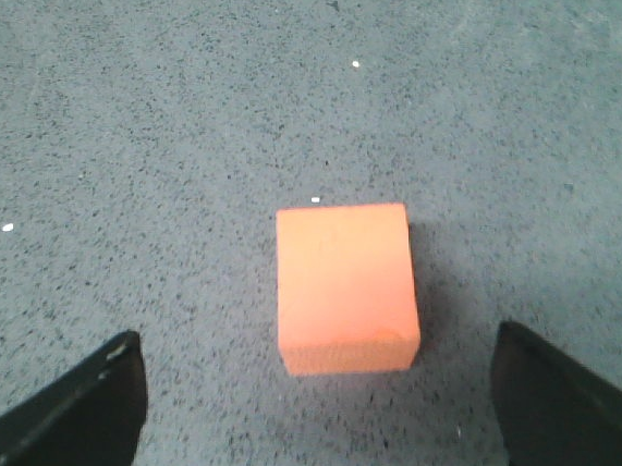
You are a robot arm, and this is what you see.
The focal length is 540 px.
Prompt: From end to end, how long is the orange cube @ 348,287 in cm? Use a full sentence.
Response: The object referred to as the orange cube @ 348,287 is roughly 8.3 cm long.

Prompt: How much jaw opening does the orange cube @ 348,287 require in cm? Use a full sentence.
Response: The orange cube @ 348,287 is roughly 5.9 cm across.

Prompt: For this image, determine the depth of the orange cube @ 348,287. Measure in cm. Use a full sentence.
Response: The z-distance from the camera to the orange cube @ 348,287 is 22.9 cm.

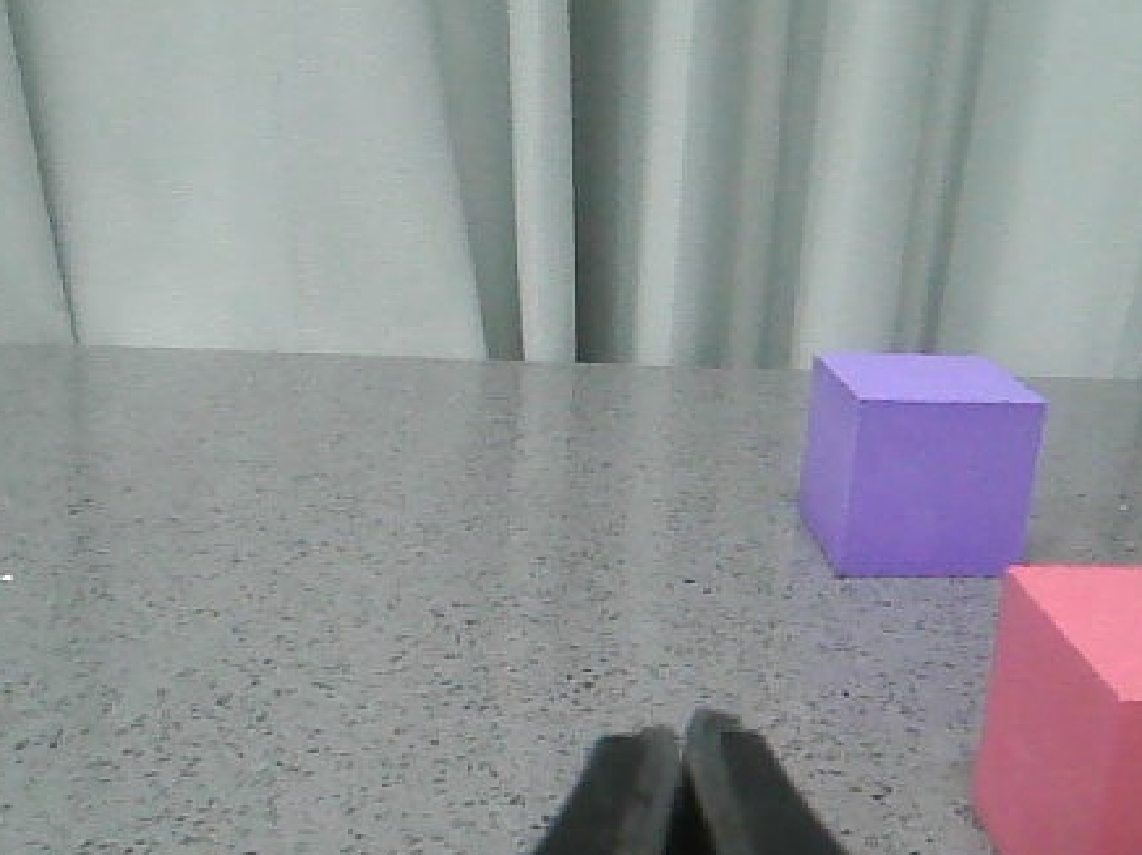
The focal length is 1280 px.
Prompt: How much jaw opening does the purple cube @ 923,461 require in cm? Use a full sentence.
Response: The purple cube @ 923,461 is roughly 8.1 cm across.

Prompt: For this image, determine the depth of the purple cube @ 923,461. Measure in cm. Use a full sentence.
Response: The z-distance from the camera to the purple cube @ 923,461 is 40.1 cm.

